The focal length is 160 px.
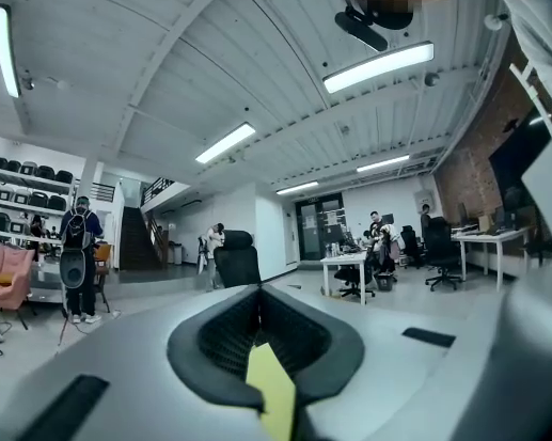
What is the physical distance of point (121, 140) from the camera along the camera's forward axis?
1.664 meters

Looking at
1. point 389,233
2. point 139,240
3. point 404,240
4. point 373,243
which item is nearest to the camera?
point 373,243

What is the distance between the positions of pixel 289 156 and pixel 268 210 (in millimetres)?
1787

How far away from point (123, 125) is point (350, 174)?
522.9 centimetres

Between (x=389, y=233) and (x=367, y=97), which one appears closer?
(x=367, y=97)

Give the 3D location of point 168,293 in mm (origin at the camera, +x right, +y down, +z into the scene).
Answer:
(-2193, 1570, 2790)

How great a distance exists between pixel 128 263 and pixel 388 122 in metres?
7.147

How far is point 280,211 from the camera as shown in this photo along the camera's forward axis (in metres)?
5.180

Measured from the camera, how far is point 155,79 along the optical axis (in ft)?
3.664

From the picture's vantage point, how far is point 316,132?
8.535ft

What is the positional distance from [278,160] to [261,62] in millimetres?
2303

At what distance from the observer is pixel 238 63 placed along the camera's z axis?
121.2 centimetres

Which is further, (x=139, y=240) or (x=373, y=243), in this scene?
(x=139, y=240)

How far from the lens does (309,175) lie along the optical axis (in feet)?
14.108

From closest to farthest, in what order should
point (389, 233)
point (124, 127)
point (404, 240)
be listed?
point (124, 127) → point (389, 233) → point (404, 240)

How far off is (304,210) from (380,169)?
2.753 meters

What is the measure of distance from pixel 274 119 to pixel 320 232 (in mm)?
4099

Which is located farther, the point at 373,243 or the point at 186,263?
the point at 186,263

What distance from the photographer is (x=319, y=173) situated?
13.570 feet

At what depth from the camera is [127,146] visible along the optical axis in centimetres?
207.8

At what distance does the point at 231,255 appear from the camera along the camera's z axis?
1.251 meters

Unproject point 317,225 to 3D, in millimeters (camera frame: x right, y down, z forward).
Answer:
(1431, 191, 5513)

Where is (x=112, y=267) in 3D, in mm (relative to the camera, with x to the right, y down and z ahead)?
(-4614, 1488, 3215)
